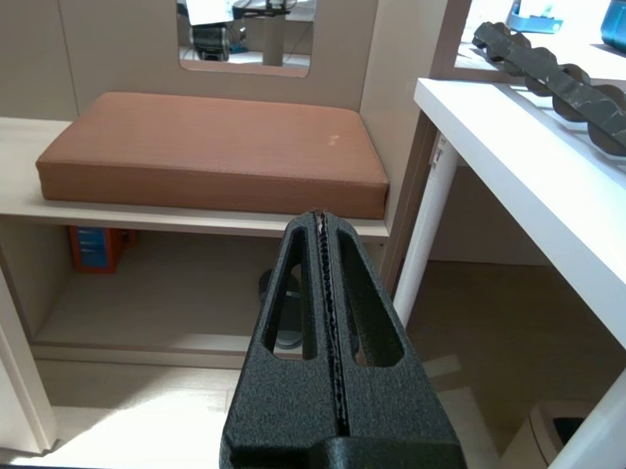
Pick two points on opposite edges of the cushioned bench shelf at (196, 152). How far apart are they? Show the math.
Actual size ≈ 65.6 cm
Edge pixels: (51, 144), (380, 163)
Apparent size = √((380 − 51)² + (163 − 144)²) = 330 px
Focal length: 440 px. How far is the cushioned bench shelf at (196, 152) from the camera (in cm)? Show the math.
Depth = focal length × actual size / apparent size = 440 × 65.6 / 330 = 87.5 cm
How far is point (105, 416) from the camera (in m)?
0.95
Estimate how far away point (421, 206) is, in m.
0.75
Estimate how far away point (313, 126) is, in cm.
104.3
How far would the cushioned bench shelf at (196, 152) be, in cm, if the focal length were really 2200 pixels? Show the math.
Depth = focal length × actual size / apparent size = 2200 × 65.6 / 330 = 437.3 cm
